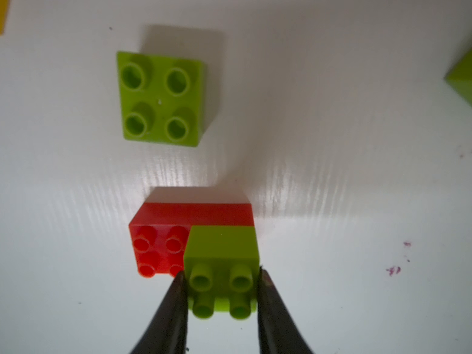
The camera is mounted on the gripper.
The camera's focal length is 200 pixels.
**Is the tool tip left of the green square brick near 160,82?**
No.

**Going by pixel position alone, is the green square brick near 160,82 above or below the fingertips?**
Above.

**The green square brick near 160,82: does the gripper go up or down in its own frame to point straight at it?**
up

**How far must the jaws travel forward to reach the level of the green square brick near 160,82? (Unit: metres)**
0.022

